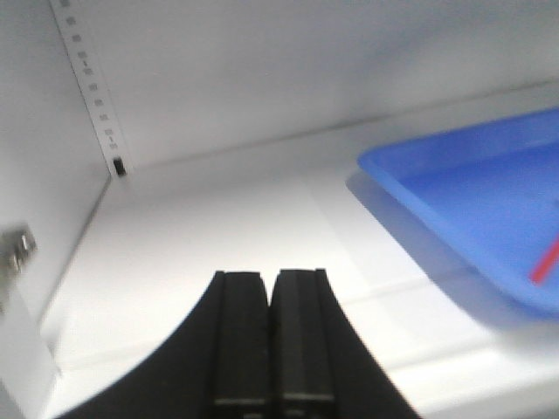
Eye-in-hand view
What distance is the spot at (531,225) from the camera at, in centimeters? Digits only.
31.1
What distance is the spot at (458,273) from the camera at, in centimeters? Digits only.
28.0
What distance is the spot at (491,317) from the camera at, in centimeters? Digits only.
24.3
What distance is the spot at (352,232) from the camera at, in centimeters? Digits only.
34.7
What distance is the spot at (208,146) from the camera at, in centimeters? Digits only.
59.6
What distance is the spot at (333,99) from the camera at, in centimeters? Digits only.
60.2
